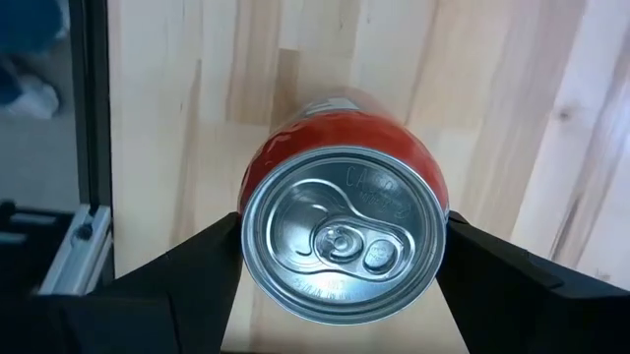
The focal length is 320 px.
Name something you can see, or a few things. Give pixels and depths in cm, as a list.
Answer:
- red can [343, 231]: 8.9 cm

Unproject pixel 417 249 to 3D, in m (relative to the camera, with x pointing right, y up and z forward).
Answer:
(0.029, -0.020, 0.089)

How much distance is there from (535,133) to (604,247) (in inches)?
4.32

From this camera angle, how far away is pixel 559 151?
0.681ft

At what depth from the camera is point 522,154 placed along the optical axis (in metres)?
0.21

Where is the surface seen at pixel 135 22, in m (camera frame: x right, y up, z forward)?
(-0.098, 0.085, 0.175)

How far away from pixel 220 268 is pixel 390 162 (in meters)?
0.05

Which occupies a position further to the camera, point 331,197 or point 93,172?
point 93,172

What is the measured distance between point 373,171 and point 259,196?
1.24 inches

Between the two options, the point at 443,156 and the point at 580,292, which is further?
the point at 443,156

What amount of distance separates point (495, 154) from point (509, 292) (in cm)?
16.1

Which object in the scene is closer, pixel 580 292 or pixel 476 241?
pixel 580 292

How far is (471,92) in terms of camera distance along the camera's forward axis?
0.636 ft

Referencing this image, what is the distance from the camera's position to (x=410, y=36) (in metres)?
0.18

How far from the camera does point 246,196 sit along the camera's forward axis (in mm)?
91

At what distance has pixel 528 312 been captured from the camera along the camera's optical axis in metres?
0.06

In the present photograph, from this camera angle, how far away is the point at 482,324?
0.259ft

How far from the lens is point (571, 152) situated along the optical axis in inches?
8.20
